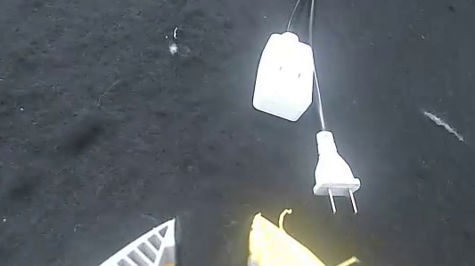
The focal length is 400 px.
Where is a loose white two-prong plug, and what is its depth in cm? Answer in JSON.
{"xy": [335, 170], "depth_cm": 22.3}
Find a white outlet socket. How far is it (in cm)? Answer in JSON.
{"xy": [284, 76], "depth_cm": 23.0}
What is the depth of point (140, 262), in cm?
11.2
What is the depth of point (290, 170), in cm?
23.1
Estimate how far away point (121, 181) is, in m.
0.201
